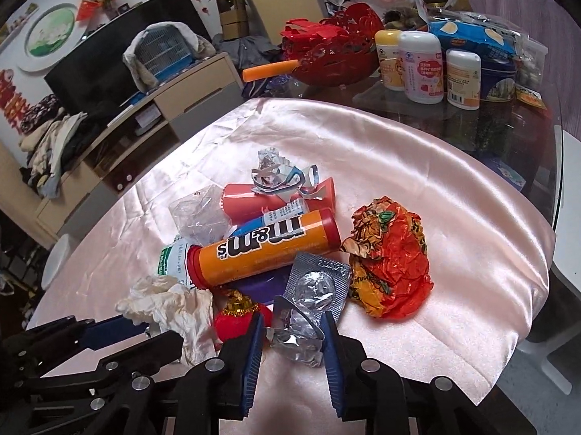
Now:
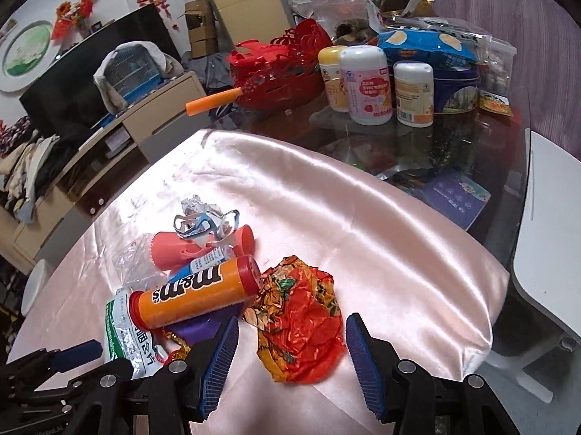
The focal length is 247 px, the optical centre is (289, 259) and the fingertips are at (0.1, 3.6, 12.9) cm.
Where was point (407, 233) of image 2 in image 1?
[478, 189]
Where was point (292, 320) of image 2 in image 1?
[391, 251]
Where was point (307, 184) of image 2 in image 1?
[381, 144]
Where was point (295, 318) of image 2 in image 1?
[394, 249]
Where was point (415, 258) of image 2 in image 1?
[486, 210]
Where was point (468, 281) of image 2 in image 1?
[529, 233]
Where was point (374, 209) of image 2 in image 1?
[448, 167]
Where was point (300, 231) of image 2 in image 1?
[379, 183]
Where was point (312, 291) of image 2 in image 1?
[408, 225]
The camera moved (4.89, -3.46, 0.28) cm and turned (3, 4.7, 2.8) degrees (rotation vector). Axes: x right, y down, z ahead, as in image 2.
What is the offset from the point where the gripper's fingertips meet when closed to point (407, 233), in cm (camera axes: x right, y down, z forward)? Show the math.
Same point in image 1: (478, 189)
Lens distortion: too large to triangulate
Depth by eye: about 15.3 cm
Right of the camera: about 8.0 cm
Down from the camera: about -1.8 cm
Offset = (right, down, depth) - fingertips = (8.0, -1.8, 15.3) - (0.1, 3.6, 12.9) = (7.9, -5.4, 2.4) cm
If I closed now, would that point be between the fingertips? no
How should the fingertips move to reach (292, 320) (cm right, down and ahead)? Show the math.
Same point in image 1: (391, 251)
Lens distortion: too large to triangulate
Depth by eye: about 12.5 cm
Right of the camera = (x - centre x) * depth / focal length = (292 - 289) * 12.5 / 247 = 0.2 cm
Down from the camera = (y - centre y) * depth / focal length = (320 - 259) * 12.5 / 247 = 3.1 cm
Offset = (right, down, depth) - fingertips = (0.2, 3.1, 12.5) - (0.1, 3.6, 12.9) = (0.1, -0.5, -0.4) cm
If I closed now, would that point be between the fingertips? yes
